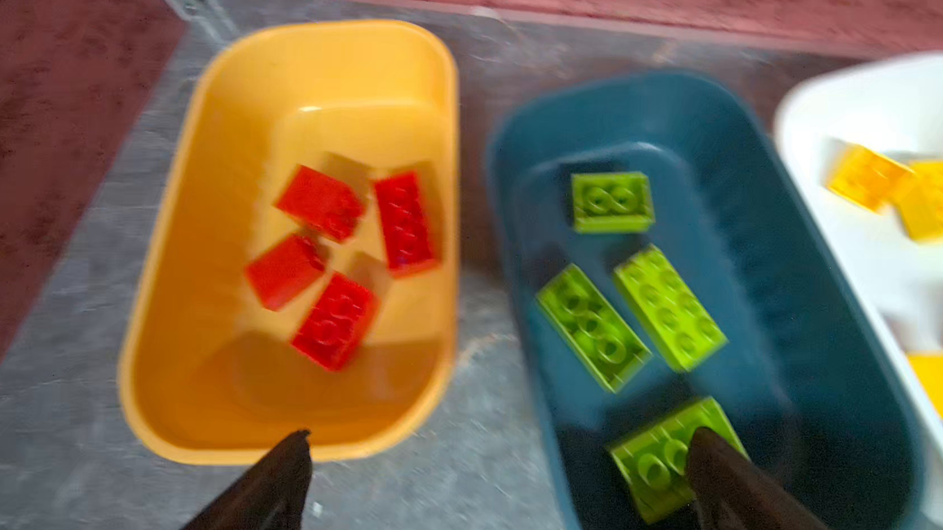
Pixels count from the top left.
- Which side would I find the dark teal plastic tub seen at (781, 261) on relative to my fingers, left or right? Reply in plain English.
- Hmm, right.
- How far must I translate sideways so my jaws align with the mustard yellow plastic tub seen at (195, 179) in centimetres? Reply in plain English.
- Probably 18.0 centimetres to the left.
- Robot, how far forward along the approach axis is the mustard yellow plastic tub seen at (195, 179) from your fingertips in centimetres? Reply in plain English.
- Still 16.0 centimetres.
- If I want the fingers aimed exactly at the lime green oblong brick seen at (654, 465), how do I shift them without going forward in centimetres? Reply in plain English.
- Correction is 8.4 centimetres to the right and 10.6 centimetres down.
